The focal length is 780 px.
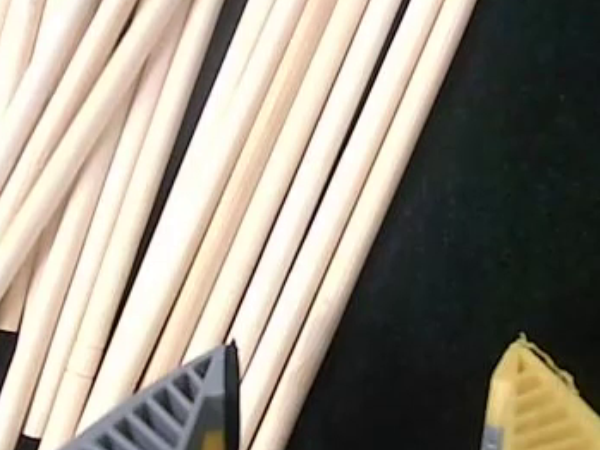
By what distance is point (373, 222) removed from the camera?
0.147 meters

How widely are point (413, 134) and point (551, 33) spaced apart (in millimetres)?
32

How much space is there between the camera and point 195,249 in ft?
0.503

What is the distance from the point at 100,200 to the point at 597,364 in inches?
3.94

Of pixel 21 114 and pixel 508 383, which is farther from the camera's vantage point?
pixel 21 114

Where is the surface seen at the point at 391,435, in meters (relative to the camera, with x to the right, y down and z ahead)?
(0.017, 0.038, 0.142)

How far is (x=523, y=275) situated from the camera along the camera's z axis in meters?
0.142

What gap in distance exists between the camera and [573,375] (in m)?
0.138

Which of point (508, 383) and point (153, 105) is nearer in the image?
point (508, 383)

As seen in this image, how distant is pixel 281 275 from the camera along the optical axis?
5.89 inches

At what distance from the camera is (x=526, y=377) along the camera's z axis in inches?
4.73

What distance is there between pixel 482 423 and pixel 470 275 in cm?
2.6

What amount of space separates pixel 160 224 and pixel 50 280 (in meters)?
0.027

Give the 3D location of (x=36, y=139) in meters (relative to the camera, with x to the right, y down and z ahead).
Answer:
(-0.053, -0.017, 0.158)

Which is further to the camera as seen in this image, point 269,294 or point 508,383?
point 269,294

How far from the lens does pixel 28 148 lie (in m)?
0.158

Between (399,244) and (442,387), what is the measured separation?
2.7cm

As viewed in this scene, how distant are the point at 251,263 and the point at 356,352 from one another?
26mm

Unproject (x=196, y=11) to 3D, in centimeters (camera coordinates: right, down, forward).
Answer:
(-2.1, -4.4, 16.2)

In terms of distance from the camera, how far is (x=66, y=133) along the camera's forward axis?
15.9 cm

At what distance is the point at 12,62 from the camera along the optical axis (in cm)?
16.6
